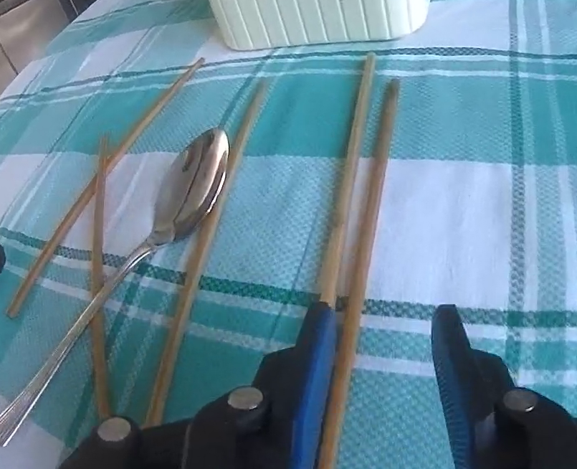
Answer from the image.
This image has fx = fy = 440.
| farther from viewpoint point (560,297) vs point (560,449) | Point (560,297) |
| point (529,461) depth from viewpoint | 58 millimeters |
| point (227,206) z-depth | 222 millimeters |
| camera range to point (249,272) | 192 millimeters |
